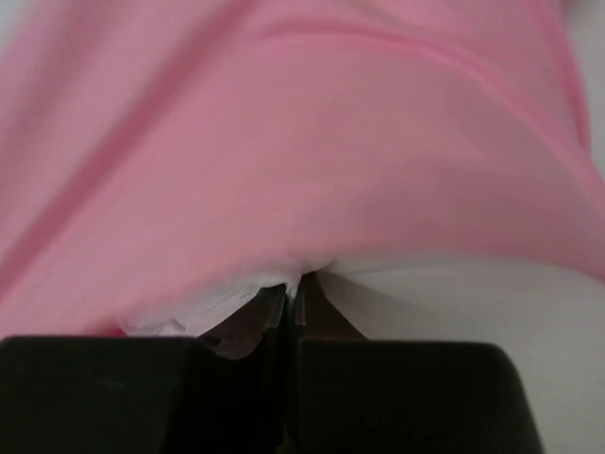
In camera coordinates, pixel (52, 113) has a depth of 187 millimeters.
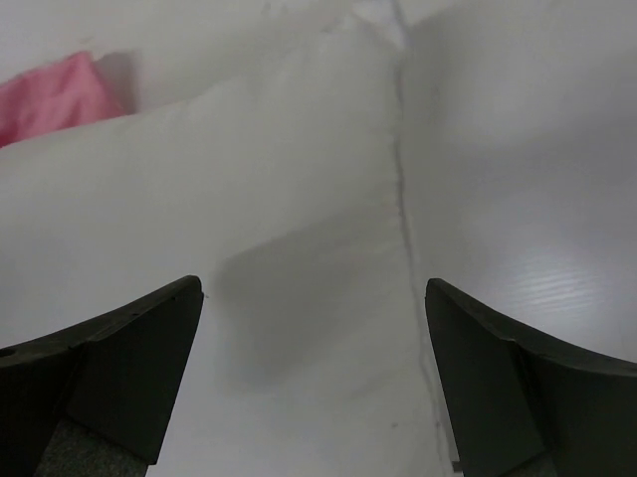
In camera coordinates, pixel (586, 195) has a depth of 267 millimeters.
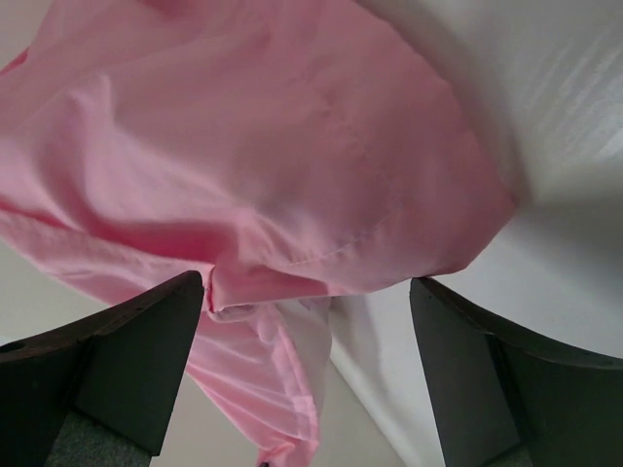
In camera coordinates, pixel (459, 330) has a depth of 96 millimeters.
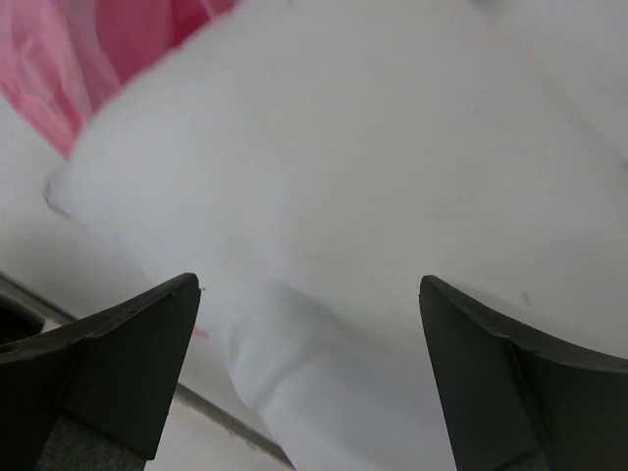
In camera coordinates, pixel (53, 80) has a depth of 466 millimeters.
